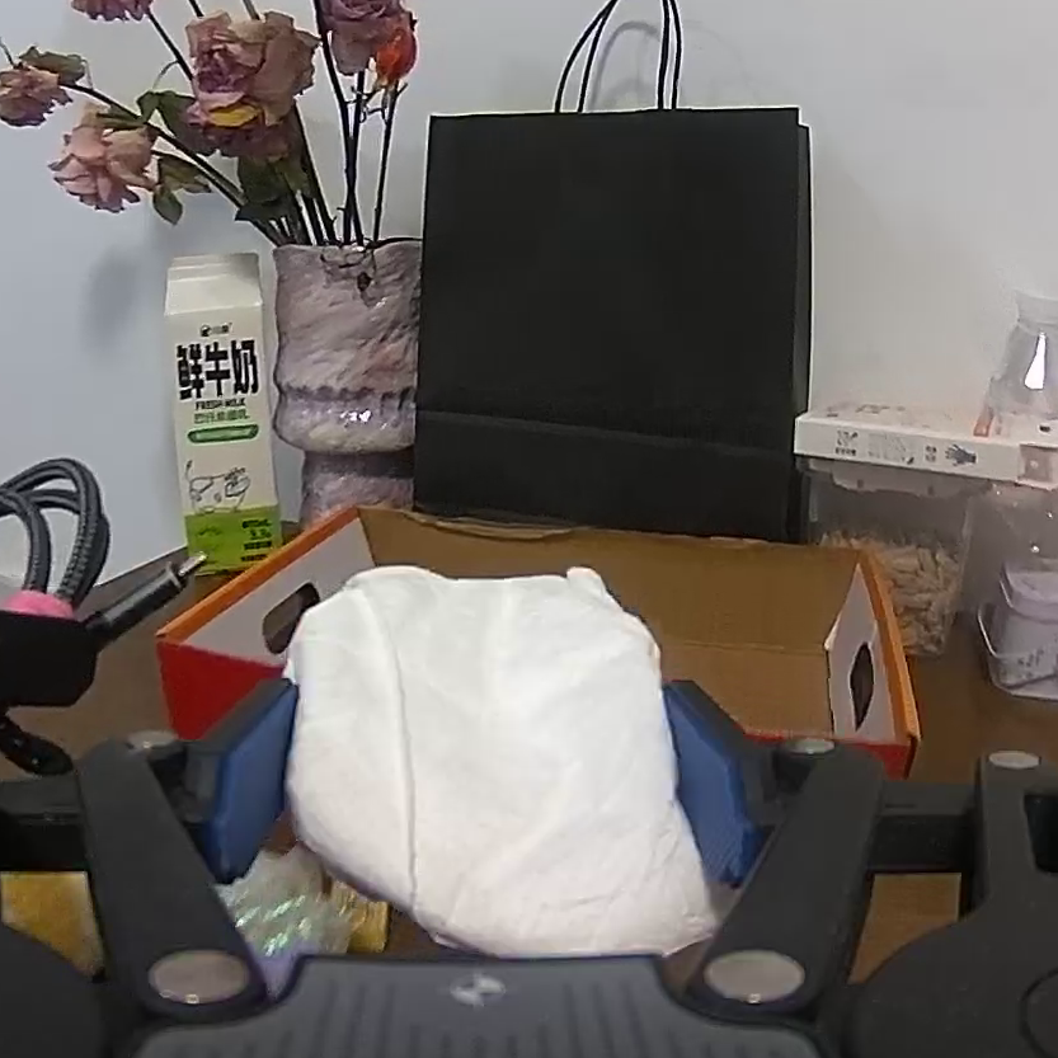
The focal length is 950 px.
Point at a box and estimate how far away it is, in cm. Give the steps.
Location: (227, 503)
Endpoints: (174, 415), (270, 408)
Size in pixels = √((270 − 174)² + (415 − 408)²) = 96 px
True size ≈ 7.1 cm
Distance = focal length × true size ÷ size in pixels = 950 × 7.1 ÷ 96 = 70.3 cm
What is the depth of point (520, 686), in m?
0.128
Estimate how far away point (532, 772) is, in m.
0.117
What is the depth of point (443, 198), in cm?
60.3
